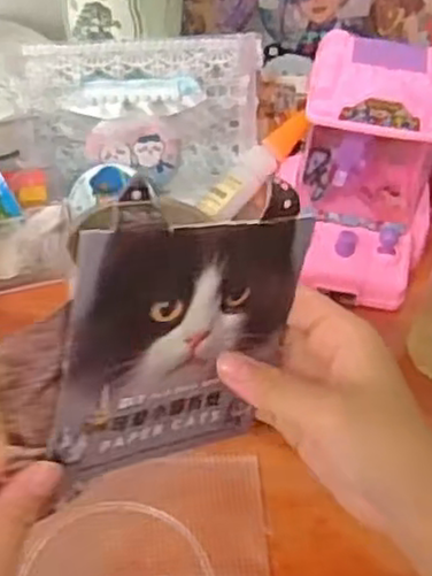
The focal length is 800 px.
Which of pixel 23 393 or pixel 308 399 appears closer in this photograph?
pixel 23 393

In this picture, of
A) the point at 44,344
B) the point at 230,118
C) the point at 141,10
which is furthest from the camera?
the point at 230,118

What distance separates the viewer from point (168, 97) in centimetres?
48.9

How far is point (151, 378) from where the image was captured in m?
0.311

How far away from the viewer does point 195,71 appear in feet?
1.587

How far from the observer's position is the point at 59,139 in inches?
19.81

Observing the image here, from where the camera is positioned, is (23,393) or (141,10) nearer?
(23,393)

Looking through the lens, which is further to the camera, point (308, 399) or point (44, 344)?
point (308, 399)

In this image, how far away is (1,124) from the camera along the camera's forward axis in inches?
19.27

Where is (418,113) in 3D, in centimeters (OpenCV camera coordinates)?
(10.3, -8.9, 42.2)

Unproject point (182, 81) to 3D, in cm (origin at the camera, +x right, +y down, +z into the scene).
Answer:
(-2.1, -12.4, 48.5)

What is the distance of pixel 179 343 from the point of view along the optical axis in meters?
0.313

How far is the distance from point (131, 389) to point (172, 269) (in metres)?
0.051

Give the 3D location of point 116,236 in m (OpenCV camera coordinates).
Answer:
(-0.034, -0.017, 0.267)

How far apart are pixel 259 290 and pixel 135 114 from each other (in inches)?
8.01

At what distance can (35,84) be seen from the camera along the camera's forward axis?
480mm

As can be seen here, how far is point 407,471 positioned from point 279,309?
8.4 cm

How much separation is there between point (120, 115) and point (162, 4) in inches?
2.70

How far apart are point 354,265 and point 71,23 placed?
21.9 centimetres

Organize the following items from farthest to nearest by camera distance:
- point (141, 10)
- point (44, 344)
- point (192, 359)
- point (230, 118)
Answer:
1. point (230, 118)
2. point (141, 10)
3. point (192, 359)
4. point (44, 344)

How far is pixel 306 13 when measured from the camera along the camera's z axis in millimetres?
543

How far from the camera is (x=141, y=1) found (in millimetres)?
457

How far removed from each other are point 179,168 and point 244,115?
0.179ft
